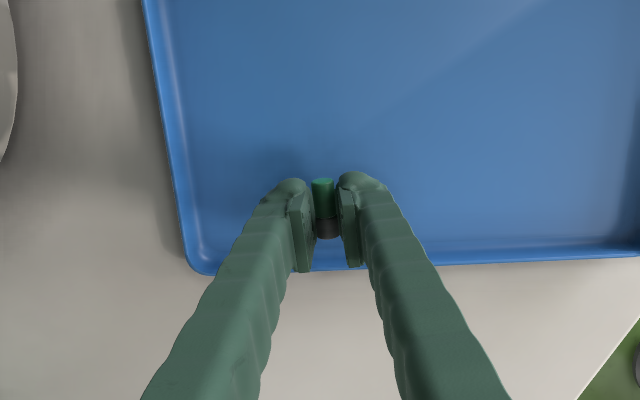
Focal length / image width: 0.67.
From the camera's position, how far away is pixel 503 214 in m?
0.27

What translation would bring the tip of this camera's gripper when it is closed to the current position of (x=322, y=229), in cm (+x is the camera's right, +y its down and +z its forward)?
(-0.2, 0.8, -0.2)

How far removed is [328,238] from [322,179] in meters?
0.03

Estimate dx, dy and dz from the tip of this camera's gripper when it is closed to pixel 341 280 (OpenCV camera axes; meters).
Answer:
(0.011, 0.047, 0.058)

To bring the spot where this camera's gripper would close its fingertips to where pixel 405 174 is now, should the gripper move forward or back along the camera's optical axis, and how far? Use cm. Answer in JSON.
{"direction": "forward", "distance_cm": 3.1}

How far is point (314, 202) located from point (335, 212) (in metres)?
0.01

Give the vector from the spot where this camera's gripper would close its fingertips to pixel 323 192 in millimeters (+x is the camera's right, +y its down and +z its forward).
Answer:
(-1, -12, -8)

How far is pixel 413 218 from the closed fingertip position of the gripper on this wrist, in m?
0.07

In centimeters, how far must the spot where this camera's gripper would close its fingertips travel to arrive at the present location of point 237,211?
6.9

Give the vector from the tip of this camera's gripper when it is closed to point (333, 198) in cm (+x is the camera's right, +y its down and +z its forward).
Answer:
(0.4, -0.8, -0.4)

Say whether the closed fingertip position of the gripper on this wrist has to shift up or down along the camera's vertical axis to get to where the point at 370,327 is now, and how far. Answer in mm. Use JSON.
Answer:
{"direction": "down", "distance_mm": 82}

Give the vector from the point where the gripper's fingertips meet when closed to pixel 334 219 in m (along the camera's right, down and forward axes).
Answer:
(0.005, 0.003, -0.003)

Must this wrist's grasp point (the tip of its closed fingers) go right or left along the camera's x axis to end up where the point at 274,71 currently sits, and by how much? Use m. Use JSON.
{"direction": "left", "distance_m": 0.029}

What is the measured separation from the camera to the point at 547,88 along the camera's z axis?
0.813 ft

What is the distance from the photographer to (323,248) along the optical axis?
0.28 metres

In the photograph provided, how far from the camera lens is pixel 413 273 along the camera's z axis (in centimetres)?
13.0

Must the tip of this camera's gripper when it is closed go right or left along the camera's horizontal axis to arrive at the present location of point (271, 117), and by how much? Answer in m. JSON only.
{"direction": "left", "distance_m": 0.032}

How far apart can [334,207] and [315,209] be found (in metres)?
0.01

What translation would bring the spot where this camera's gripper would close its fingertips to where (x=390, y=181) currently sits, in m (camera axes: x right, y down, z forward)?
(0.040, -0.019, 0.033)

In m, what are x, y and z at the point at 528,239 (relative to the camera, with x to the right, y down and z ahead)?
(0.134, 0.025, 0.277)
